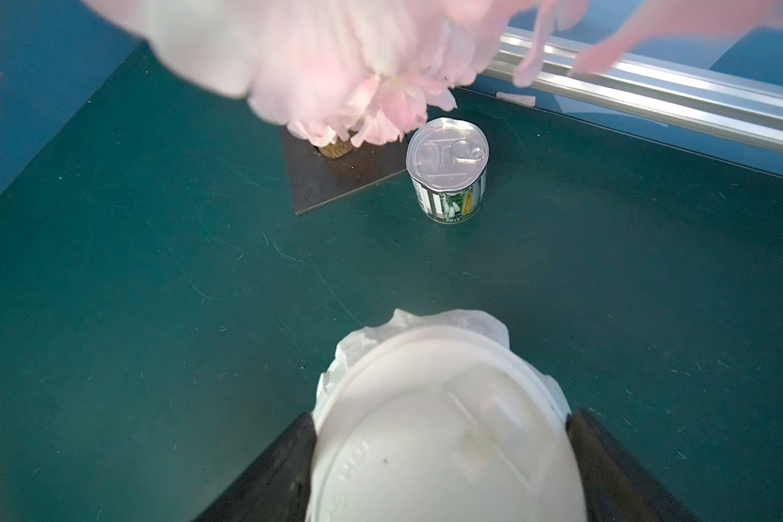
<question>Find the gripper-frame vertical offset from the pointing axis to the rail at (x=686, y=94).</question>
<answer>0.09 meters up</answer>
<question>Report the distance the rail at (x=686, y=94) lies ahead of the fingertips along the gripper's heading.</question>
<answer>0.28 meters</answer>
<question>Measure the gap from the fingertips to the can at (x=447, y=175).</question>
<answer>0.23 meters</answer>
<question>For the next grasp on the rail at (x=686, y=94), shift left or shift right?</question>
<answer>right</answer>
<question>Compute the depth of the white domed lid at (x=437, y=480) in camera coordinates.</question>
<answer>0.08 meters</answer>
